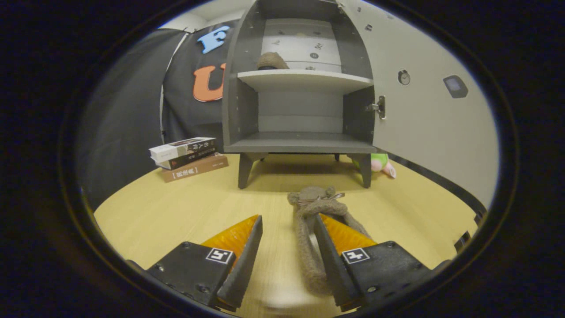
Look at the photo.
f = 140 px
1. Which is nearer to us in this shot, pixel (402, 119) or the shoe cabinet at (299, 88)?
In the depth comparison of pixel (402, 119) and the shoe cabinet at (299, 88), the closer one is pixel (402, 119).
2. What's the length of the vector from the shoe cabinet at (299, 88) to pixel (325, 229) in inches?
The distance from the shoe cabinet at (299, 88) to pixel (325, 229) is 17.9in.
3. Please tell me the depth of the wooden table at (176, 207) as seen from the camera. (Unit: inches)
The distance from the camera to the wooden table at (176, 207) is 9.8in.
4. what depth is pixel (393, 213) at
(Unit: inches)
Looking through the camera, pixel (393, 213) is about 9.3in away.
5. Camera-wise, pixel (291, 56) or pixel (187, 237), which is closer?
Comparing how far pixel (291, 56) and pixel (187, 237) are from the camera, the nearer is pixel (187, 237).
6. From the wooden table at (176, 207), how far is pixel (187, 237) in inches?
distance from the wooden table at (176, 207) to pixel (187, 237) is roughly 4.7in
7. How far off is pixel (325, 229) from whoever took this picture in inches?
From the lens, pixel (325, 229) is about 4.4in away.
